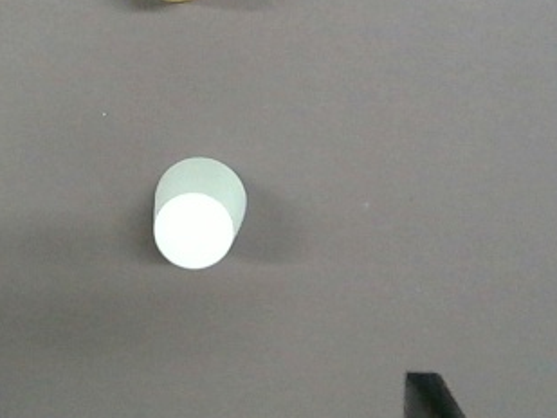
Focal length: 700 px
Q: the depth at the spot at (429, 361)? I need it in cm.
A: I'd say 62.3 centimetres.
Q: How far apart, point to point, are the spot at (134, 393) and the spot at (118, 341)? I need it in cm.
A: My estimate is 5.1 centimetres.
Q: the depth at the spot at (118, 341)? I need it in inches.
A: Approximately 23.8 inches.
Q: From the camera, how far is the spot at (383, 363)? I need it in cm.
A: 62.1 centimetres or so.
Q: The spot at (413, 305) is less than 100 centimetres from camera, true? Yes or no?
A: Yes
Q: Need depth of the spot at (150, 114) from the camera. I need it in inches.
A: It's roughly 21.9 inches from the lens.
